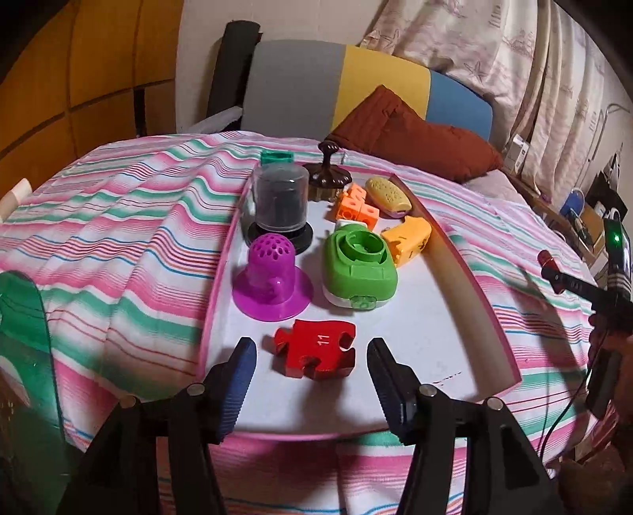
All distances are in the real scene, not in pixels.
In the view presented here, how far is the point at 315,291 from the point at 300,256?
0.039m

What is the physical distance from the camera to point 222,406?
0.230ft

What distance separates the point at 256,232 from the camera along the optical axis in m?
0.199

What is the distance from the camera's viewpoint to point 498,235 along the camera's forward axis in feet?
1.087

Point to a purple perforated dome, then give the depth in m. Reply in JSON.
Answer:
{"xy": [273, 277], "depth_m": 0.146}

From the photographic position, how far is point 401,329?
162 millimetres

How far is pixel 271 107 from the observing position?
805mm

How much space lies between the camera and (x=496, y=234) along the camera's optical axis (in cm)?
33.1

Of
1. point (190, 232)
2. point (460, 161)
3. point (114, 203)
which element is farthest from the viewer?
point (460, 161)

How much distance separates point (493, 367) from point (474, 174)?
667 millimetres

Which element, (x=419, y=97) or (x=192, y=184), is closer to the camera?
(x=192, y=184)

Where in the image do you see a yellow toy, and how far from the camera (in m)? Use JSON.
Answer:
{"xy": [408, 240], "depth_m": 0.197}

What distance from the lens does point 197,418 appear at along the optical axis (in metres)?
0.061

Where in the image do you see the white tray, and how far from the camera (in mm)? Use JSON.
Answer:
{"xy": [427, 329], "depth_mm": 163}

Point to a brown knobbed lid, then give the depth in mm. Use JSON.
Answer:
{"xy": [328, 174], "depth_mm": 250}

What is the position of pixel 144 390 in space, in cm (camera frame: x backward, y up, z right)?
(-10.7, -6.7, -9.8)

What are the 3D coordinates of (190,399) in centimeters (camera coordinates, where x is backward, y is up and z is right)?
(-6.9, -4.2, -4.2)

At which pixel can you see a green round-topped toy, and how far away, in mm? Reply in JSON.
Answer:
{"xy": [358, 269], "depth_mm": 147}

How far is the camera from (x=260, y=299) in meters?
0.160

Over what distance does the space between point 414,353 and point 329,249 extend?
0.092 meters

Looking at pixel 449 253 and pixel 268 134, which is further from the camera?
pixel 268 134

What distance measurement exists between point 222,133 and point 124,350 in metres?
0.450

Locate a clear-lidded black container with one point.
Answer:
[281,202]
